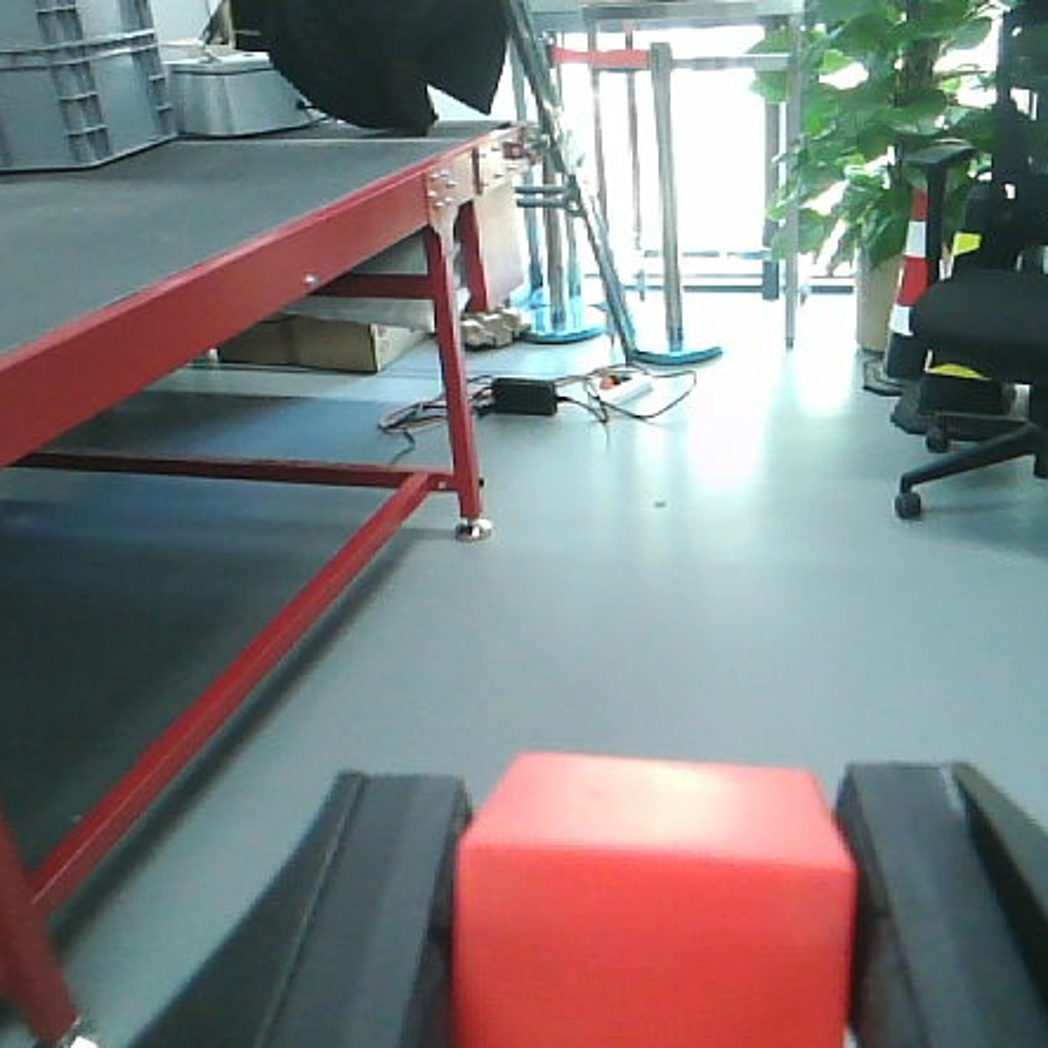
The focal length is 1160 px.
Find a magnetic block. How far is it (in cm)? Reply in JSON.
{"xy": [652, 931], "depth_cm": 9.0}
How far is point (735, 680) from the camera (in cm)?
190.2
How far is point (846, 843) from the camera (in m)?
0.09
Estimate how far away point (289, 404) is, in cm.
318.0
